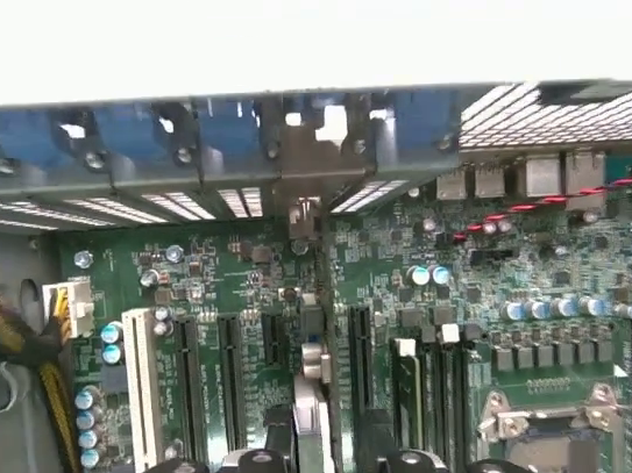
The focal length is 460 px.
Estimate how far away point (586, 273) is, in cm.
22.7
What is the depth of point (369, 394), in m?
0.22
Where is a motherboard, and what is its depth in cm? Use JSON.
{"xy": [469, 316], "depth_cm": 22.4}
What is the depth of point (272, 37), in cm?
6.5
